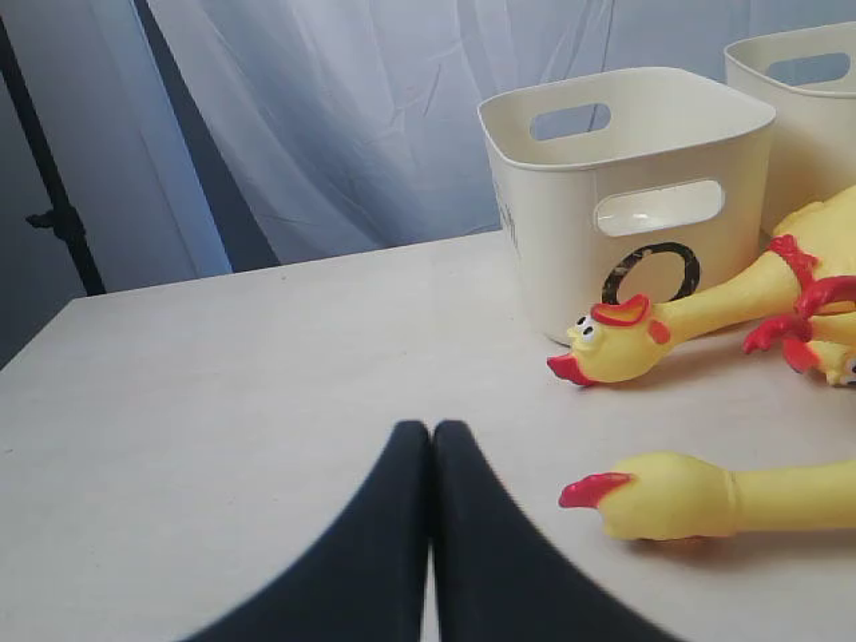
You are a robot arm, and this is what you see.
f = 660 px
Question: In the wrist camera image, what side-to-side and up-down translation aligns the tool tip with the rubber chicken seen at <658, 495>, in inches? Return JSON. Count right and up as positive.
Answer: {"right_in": 4.0, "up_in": -4.5}

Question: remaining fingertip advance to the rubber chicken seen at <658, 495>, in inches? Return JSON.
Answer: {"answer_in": 5.5}

